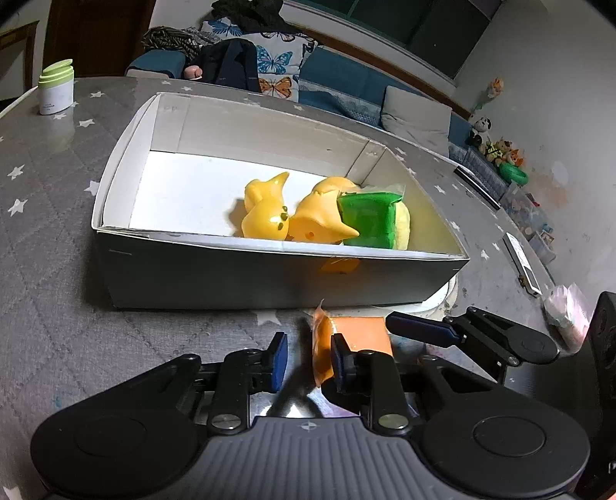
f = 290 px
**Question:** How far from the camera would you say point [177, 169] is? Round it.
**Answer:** 10 in

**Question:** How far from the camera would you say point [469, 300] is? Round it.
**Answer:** 12 in

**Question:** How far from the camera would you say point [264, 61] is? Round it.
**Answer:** 48 in

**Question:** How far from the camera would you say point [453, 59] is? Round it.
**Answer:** 84 in

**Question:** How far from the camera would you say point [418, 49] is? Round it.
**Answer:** 81 in

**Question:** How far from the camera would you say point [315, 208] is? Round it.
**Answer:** 9 in

